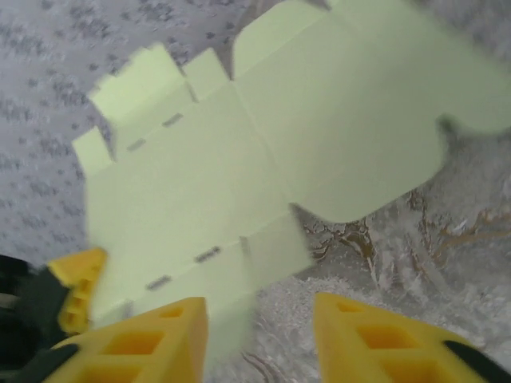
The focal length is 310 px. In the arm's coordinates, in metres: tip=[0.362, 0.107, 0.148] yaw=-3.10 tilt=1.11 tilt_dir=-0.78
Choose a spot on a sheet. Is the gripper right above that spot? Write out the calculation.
Sheet: pixel (263, 159)
Spot straight below the gripper: (464, 291)
Gap right in the image ~ -0.092 m
Gap up in the image ~ 0.095 m
Image right, in the arm's axes = (cos(yaw), sin(yaw)) = (cos(-3.10), sin(-3.10)) = (-0.999, -0.042)
Image up, in the arm's axes = (-sin(yaw), cos(yaw)) = (0.042, -0.999)
Move = gap right * image right + gap up * image up = -0.092 * (-0.999, -0.042) + 0.095 * (0.042, -0.999) = (0.096, -0.091) m
Target = tip + move = (0.362, 0.107) + (0.096, -0.091) = (0.458, 0.016) m
Length of the move = sqrt(0.096**2 + (-0.091)**2) = 0.132 m
Lined up (within 0.02 m)? 0.132 >= 0.02, so no
